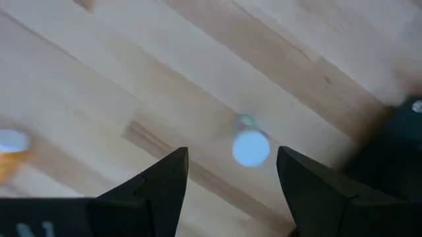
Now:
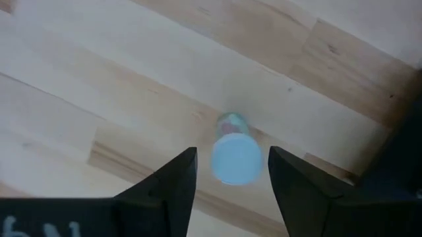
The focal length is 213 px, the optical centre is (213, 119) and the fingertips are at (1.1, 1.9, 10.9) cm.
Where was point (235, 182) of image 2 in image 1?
[250, 164]
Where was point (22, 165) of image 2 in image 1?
[70, 130]
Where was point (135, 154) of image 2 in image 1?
[163, 135]
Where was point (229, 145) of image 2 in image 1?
[246, 139]
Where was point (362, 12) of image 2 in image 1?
[354, 58]
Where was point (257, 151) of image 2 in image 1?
[266, 146]
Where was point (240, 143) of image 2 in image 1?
[255, 138]
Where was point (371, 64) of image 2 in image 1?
[354, 97]
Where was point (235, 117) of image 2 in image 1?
[246, 118]
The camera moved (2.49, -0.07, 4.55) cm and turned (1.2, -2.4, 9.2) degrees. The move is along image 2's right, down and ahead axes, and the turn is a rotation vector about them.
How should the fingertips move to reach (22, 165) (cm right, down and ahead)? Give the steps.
In image 1: (70, 130)
Lens distortion: small
With the camera's turn undone = (70, 130) rotated by (-1.2, 2.4, -9.2) degrees = (86, 156)
Disparity in x = 86 − 22 = 64 px
Pixels from centre = 86 − 213 = -127 px
Depth = (focal length × move right − pixels from centre × move ahead) ÷ disparity = (213 × 2.49 − (-127) × 4.55) ÷ 64 = (530.37 − (-577.85)) ÷ 64 = 1108.22 ÷ 64 = 17.3 cm
Right of the camera ≈ -15.7 cm
Down from the camera ≈ 3.8 cm
From the fingertips = (right, down, depth) − fingertips = (-15.7, 3.8, 17.3) − (1.1, 1.9, 10.9) = (-16.8, 1.9, 6.4) cm
Between the fingers? no
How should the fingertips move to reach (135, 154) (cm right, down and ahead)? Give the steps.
In image 1: (163, 135)
Lens distortion: small
With the camera's turn undone = (163, 135) rotated by (-1.2, 2.4, -9.2) degrees = (176, 146)
Disparity in x = 176 − 135 = 41 px
Pixels from centre = 176 − 213 = -37 px
Depth = (focal length × move right − pixels from centre × move ahead) ÷ disparity = (213 × 2.49 − (-37) × 4.55) ÷ 41 = (530.37 − (-168.35)) ÷ 41 = 698.72 ÷ 41 = 17.0 cm
Right of the camera = (x − centre x) × depth ÷ focal length = (135 − 213) × 17.0 ÷ 213 = -6.2 cm
Down from the camera = (y − centre y) × depth ÷ focal length = (154 − 119) × 17.0 ÷ 213 = 2.8 cm
From the fingertips = (right, down, depth) − fingertips = (-6.2, 2.8, 17.0) − (1.1, 1.9, 10.9) = (-7.3, 0.9, 6.1) cm
Between the fingers? no
